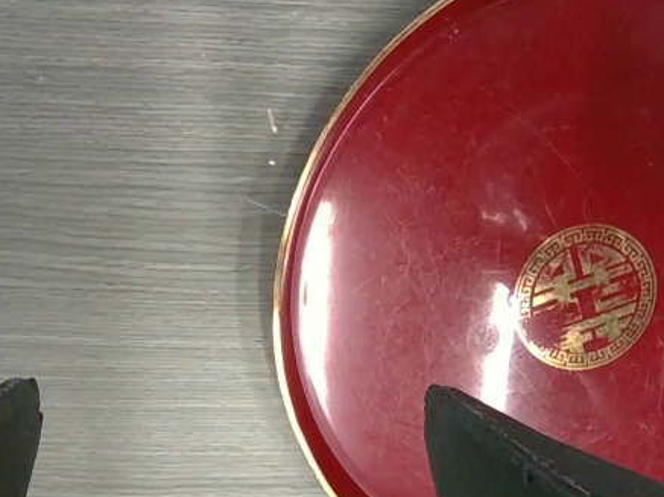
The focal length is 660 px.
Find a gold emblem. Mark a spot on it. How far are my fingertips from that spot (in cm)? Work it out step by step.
Where the fingertips would meet: at (230, 394), depth ≈ 14.9 cm
Gold emblem: at (588, 280), depth ≈ 30.9 cm
Ahead = object depth - fingertip depth = 30.9 - 14.9 = 16.0 cm
Right of the fingertips ≈ 16.7 cm
Down from the fingertips ≈ -3.5 cm
Total distance = √(ahead² + right² + down²) = √(16.0² + 16.7² + (-3.5)²) = 23.4 cm
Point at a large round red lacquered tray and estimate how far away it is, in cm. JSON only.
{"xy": [512, 266], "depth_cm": 30.5}
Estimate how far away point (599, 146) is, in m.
0.295
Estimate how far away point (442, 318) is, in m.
0.310
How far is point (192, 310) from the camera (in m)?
0.304
